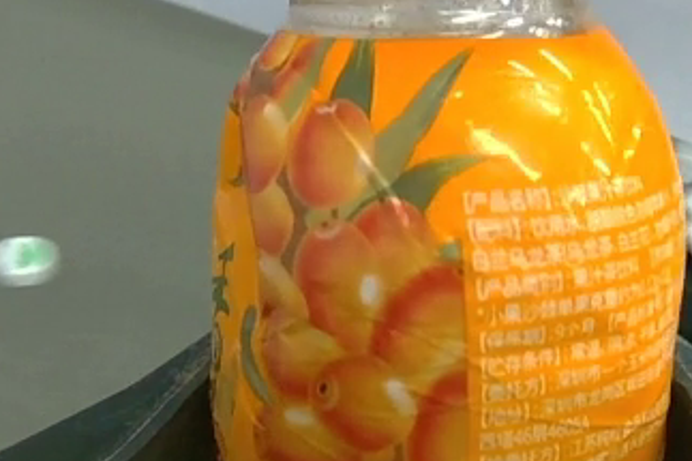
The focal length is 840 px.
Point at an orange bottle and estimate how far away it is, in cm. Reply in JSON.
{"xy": [448, 232], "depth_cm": 8.0}
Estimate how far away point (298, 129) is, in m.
0.09
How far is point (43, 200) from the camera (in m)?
0.57
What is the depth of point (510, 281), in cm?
8.2
